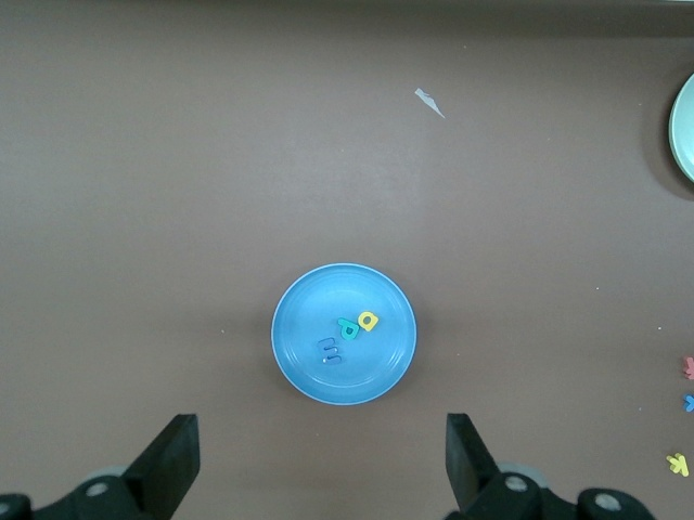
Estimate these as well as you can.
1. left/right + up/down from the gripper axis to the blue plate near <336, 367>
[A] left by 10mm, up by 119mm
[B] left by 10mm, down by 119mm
B
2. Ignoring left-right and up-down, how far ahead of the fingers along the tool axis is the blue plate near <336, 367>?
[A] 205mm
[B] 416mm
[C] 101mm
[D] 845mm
B
